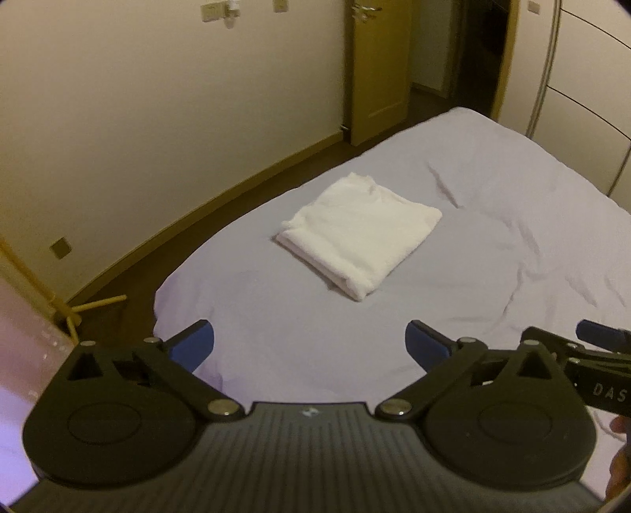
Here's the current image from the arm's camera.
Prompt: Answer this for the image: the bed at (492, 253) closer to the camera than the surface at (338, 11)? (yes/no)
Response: yes

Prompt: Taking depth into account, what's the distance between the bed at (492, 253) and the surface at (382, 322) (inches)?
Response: My estimate is 13.2 in.

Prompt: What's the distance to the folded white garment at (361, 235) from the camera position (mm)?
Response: It's roughly 583 mm from the lens.

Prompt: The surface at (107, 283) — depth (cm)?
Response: I'd estimate 118.1 cm.

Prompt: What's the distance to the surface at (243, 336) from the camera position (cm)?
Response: Roughly 47.8 cm.

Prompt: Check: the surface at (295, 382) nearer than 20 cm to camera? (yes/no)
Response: no

